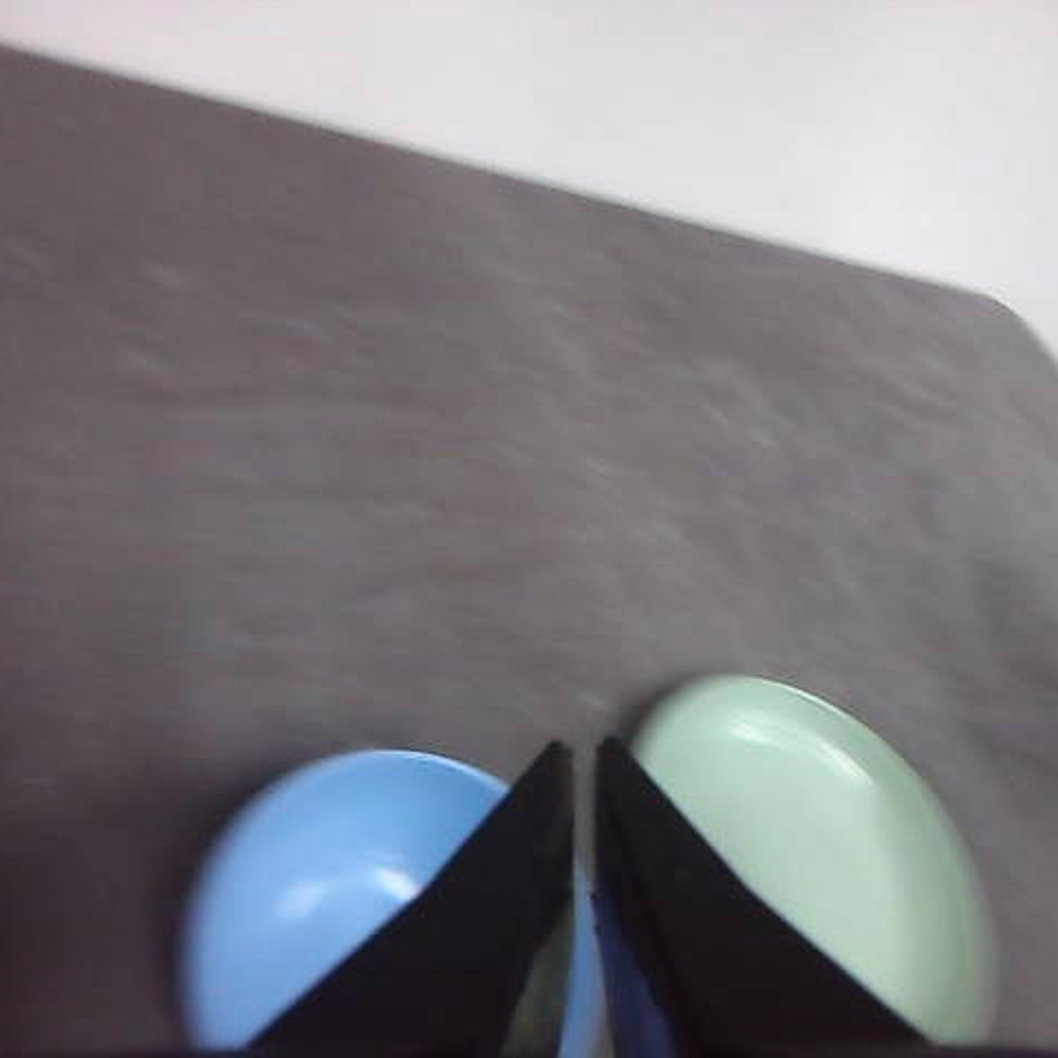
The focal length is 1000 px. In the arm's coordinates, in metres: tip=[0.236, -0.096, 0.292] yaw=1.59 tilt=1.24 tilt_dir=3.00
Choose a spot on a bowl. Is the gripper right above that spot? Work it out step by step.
Bowl: pixel (314, 895)
Spot straight below the gripper: below the image
Gap right in the image ≈ 0.009 m
Gap up in the image ≈ 0.113 m
Image right, in the arm's axes = (cos(yaw), sin(yaw)) = (cos(1.59), sin(1.59)) = (-0.019, 1.000)
Image up, in the arm's axes = (-sin(yaw), cos(yaw)) = (-1.000, -0.019)
Move = gap right × image right + gap up × image up = 0.009 × (-0.019, 1.000) + 0.113 × (-1.000, -0.019) = (-0.113, 0.007) m
New position = tip + move = (0.236, -0.096) + (-0.113, 0.007) = (0.123, -0.089) m
Distance to move = √((-0.113)² + 0.007²) = 0.113 m
Lined up (within 0.02 m)? 0.113 ≥ 0.02, so no
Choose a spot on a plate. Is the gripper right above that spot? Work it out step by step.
Plate: pixel (814, 851)
Spot straight below the gripper: below the image
Gap right in the image ≈ 0.250 m
Gap up in the image ≈ 0.197 m
Image right, in the arm's axes = (cos(yaw), sin(yaw)) = (cos(1.59), sin(1.59)) = (-0.019, 1.000)
Image up, in the arm's axes = (-sin(yaw), cos(yaw)) = (-1.000, -0.019)
Move = gap right × image right + gap up × image up = 0.250 × (-0.019, 1.000) + 0.197 × (-1.000, -0.019) = (-0.202, 0.246) m
New position = tip + move = (0.236, -0.096) + (-0.202, 0.246) = (0.034, 0.150) m
Distance to move = √((-0.202)² + 0.246²) = 0.318 m
Lined up (within 0.02 m)? 0.318 ≥ 0.02, so no
